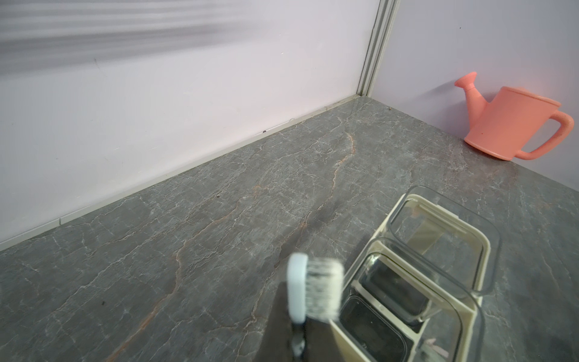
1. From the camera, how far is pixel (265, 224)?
About 29.2 centimeters.
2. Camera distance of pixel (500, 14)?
It's roughly 41.6 centimeters from the lens.
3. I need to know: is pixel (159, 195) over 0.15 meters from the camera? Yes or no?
yes
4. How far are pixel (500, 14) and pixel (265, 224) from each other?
Approximately 61.3 centimeters.
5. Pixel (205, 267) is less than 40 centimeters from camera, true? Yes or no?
yes
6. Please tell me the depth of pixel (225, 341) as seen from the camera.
Approximately 19.8 centimeters.
